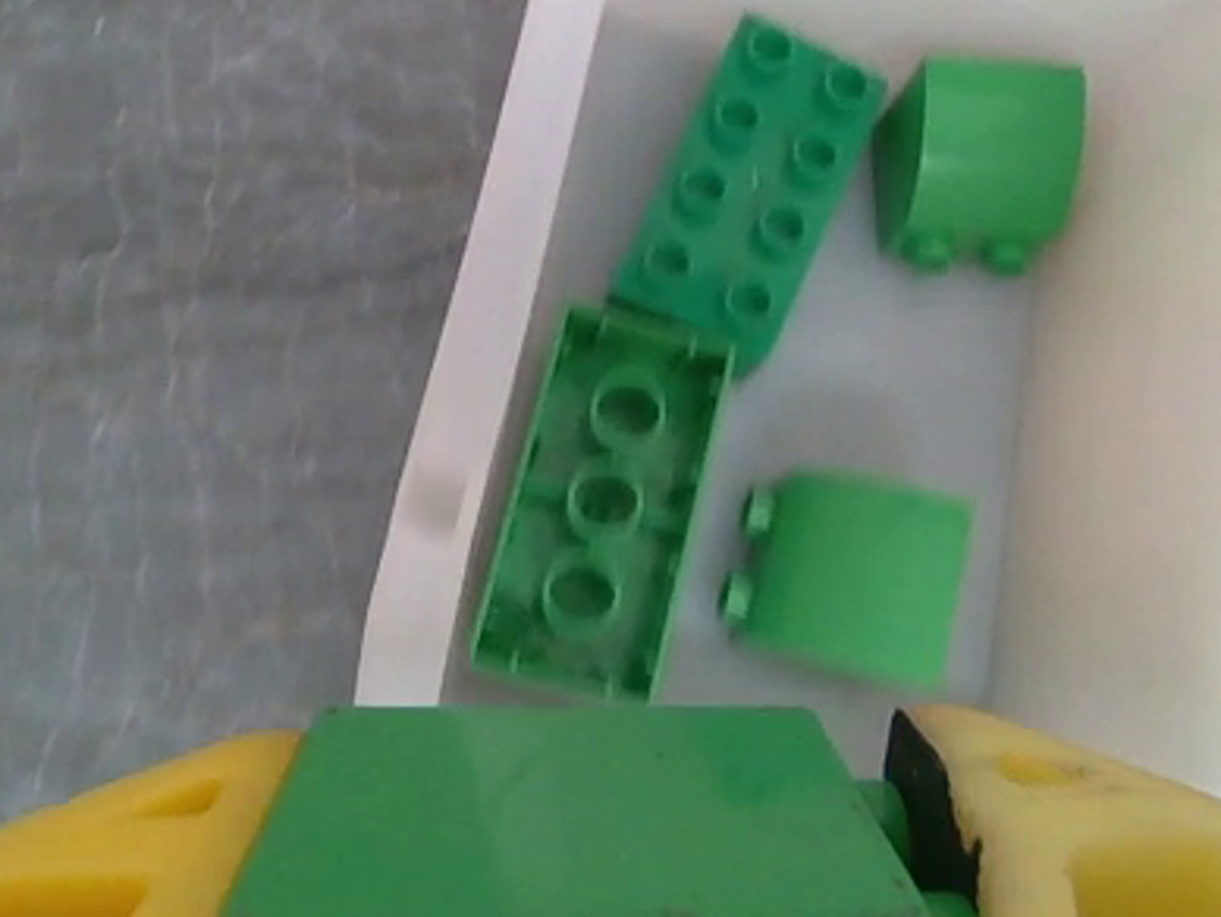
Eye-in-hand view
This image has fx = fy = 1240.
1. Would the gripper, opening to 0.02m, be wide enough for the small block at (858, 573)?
nope
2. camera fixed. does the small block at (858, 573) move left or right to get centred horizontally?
left
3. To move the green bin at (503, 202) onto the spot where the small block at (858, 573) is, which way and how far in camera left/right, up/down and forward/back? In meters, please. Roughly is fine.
0.06 right, then 0.06 down, then 0.04 forward
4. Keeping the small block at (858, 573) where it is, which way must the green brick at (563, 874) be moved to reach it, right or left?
right
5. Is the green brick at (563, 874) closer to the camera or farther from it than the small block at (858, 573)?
closer
